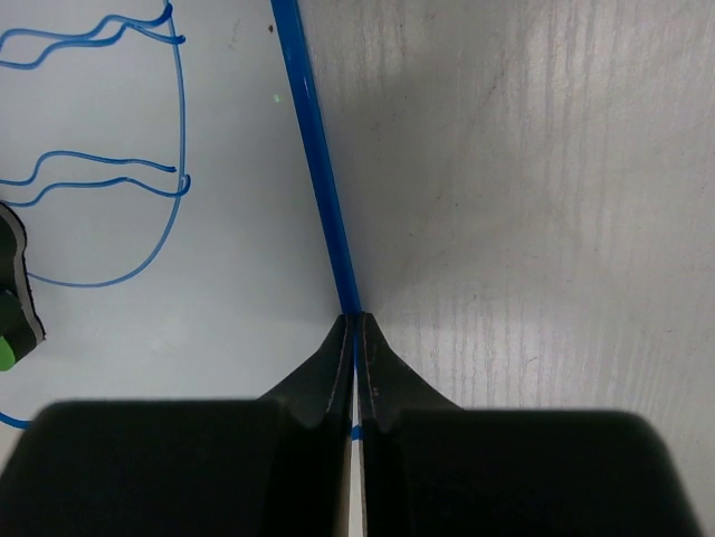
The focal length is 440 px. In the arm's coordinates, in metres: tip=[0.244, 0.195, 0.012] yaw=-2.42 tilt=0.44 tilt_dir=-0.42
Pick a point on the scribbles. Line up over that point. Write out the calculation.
Scribbles: at (105, 185)
Spot straight below the gripper: (357, 318)
Error right in the image ≈ -0.084 m
Error up in the image ≈ 0.045 m
Image right, in the arm's axes = (cos(yaw), sin(yaw)) = (cos(-2.42), sin(-2.42)) = (-0.751, -0.661)
Image up, in the arm's axes = (-sin(yaw), cos(yaw)) = (0.661, -0.751)
Move = error right · image right + error up · image up = -0.084 · (-0.751, -0.661) + 0.045 · (0.661, -0.751) = (0.093, 0.022) m
Target = tip + move = (0.244, 0.195) + (0.093, 0.022) = (0.337, 0.217) m
Distance to move = √(0.093² + 0.022²) = 0.096 m
Already lined up (within 0.02 m)? 0.096 ≥ 0.02, so no
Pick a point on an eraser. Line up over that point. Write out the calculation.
Eraser: at (9, 336)
Spot straight below the gripper: (357, 318)
Error right in the image ≈ -0.139 m
Error up in the image ≈ -0.015 m
Image right, in the arm's axes = (cos(yaw), sin(yaw)) = (cos(-2.42), sin(-2.42)) = (-0.751, -0.661)
Image up, in the arm's axes = (-sin(yaw), cos(yaw)) = (0.661, -0.751)
Move = error right · image right + error up · image up = -0.139 · (-0.751, -0.661) + (-0.015) · (0.661, -0.751) = (0.094, 0.103) m
Target = tip + move = (0.244, 0.195) + (0.094, 0.103) = (0.338, 0.298) m
Distance to move = √(0.094² + 0.103²) = 0.139 m
Already lined up (within 0.02 m)? 0.139 ≥ 0.02, so no
